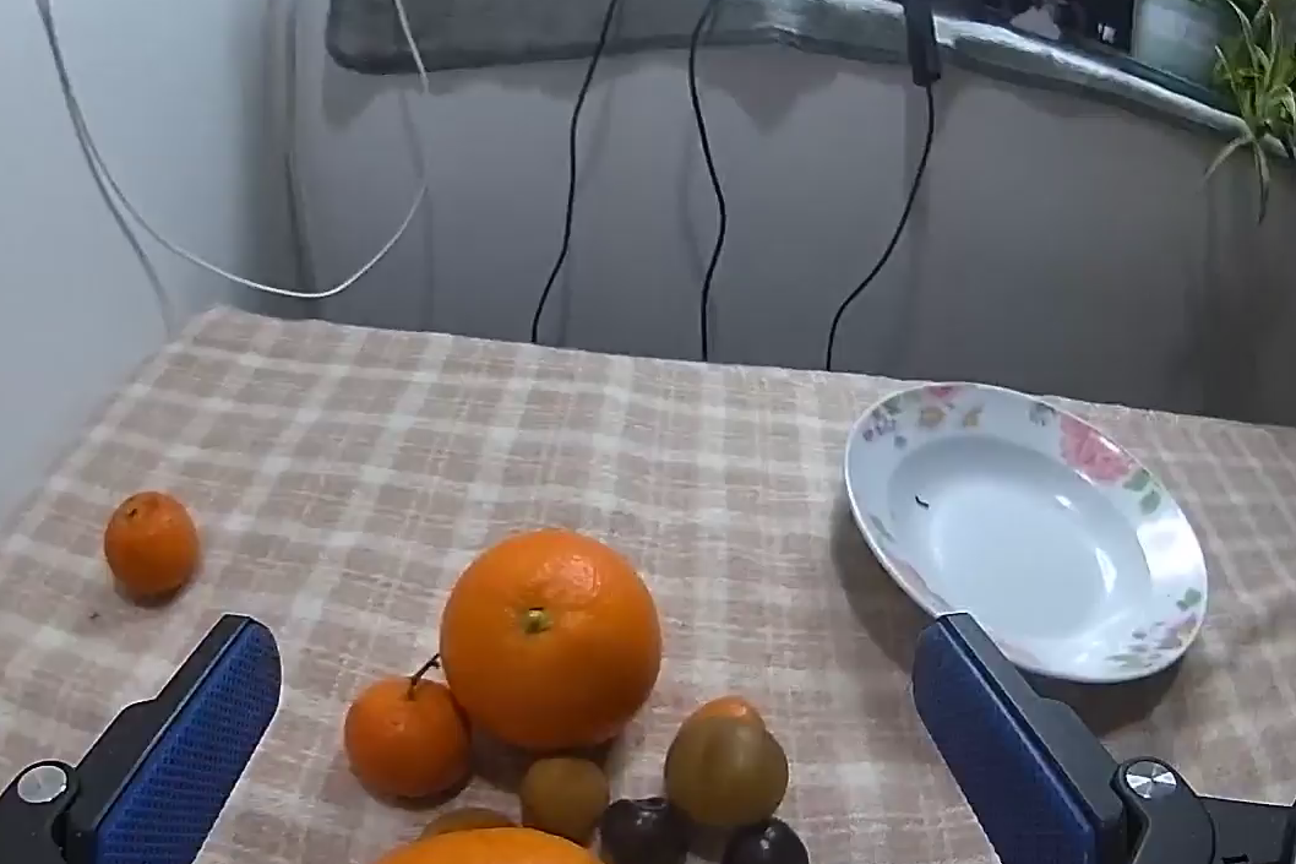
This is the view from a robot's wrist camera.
For which would a laser rangefinder at the camera measure a longer light flight time: the large orange at (x=548, y=624) or the potted plant at (x=1180, y=15)?
A. the potted plant B. the large orange
-> A
If they were exactly equal in size, which would fill more of the frame: the potted plant at (x=1180, y=15) or the brown fruit at (x=724, y=762)?
A. the brown fruit B. the potted plant
-> A
After turning this image a quarter turn clockwise, is the large orange at (x=548, y=624) above or below the potted plant at (x=1180, y=15)?
A. below B. above
-> B
If the photo were rotated 180 degrees, which side of the potted plant at (x=1180, y=15) would the large orange at (x=548, y=624) be on, left or right?
A. right B. left
-> A
